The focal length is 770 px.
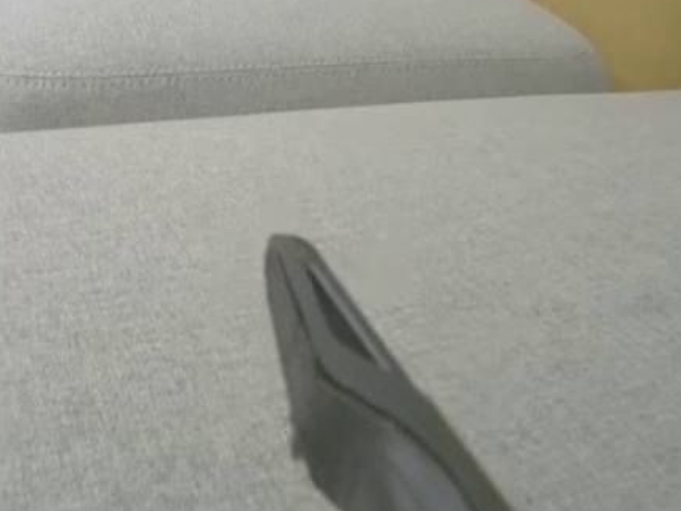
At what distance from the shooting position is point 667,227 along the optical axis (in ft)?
1.01

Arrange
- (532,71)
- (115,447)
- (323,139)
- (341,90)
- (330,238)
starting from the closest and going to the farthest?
(115,447) < (330,238) < (323,139) < (341,90) < (532,71)

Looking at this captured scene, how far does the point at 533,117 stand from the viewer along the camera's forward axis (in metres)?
0.41

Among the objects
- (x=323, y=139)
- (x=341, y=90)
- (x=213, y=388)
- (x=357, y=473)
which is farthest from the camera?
(x=341, y=90)

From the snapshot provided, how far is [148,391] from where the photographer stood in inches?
7.18

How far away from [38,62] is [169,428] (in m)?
0.38

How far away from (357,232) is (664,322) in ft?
0.29

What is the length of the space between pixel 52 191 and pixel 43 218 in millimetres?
23

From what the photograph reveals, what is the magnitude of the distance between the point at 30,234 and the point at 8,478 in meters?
0.10

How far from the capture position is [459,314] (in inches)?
9.22

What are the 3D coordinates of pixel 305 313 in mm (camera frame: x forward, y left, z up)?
(92, 4, -7)

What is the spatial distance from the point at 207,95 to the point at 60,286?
0.34 metres

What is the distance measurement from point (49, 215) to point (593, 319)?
16.5 cm

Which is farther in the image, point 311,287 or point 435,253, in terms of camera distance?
point 435,253

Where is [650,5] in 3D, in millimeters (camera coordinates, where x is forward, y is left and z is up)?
(737, -256, 215)

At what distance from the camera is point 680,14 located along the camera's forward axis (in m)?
0.72

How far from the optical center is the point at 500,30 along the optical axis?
675 millimetres

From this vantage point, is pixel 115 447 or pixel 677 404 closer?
pixel 115 447

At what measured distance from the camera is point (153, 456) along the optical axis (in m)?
0.17

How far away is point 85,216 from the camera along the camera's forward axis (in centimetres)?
24.5

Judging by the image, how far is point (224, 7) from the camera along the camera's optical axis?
573 millimetres

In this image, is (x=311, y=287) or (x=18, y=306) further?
(x=18, y=306)

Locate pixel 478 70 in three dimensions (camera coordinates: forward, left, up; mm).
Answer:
(641, -103, 144)
